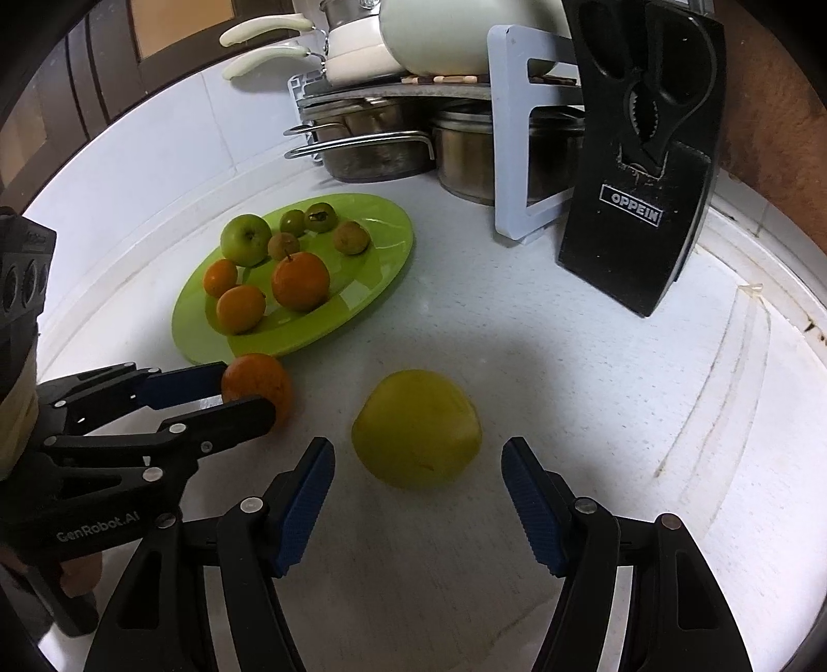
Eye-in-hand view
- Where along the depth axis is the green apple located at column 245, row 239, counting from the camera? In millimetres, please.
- 234 millimetres.
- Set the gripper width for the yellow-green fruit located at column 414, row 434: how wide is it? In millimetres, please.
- 45 millimetres.
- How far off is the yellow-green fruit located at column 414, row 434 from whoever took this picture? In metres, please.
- 0.109 metres.
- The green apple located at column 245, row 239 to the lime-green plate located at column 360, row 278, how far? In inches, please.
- 4.8 inches.
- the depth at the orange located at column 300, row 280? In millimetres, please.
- 190 millimetres.
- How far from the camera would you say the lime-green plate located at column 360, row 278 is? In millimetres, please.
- 213 millimetres.
